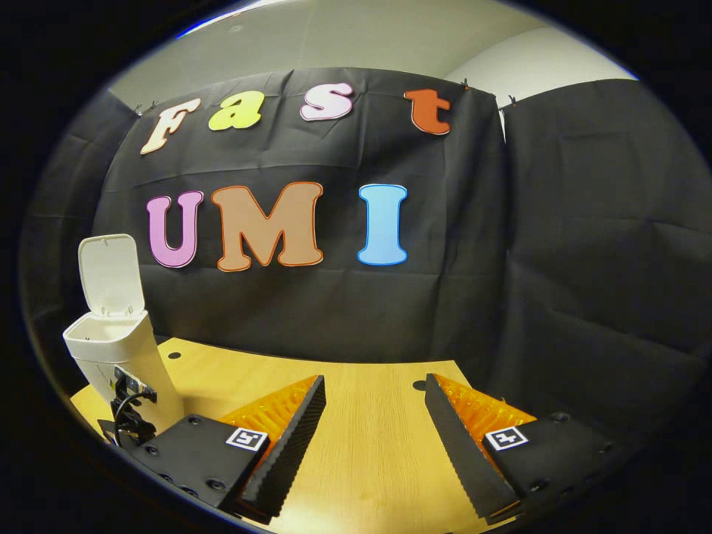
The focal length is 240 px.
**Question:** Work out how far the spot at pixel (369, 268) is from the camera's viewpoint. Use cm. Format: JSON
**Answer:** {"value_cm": 73.7}

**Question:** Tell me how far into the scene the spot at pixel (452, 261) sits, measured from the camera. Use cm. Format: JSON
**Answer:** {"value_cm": 73.9}

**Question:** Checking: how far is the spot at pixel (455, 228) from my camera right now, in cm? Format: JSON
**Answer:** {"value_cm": 72.9}

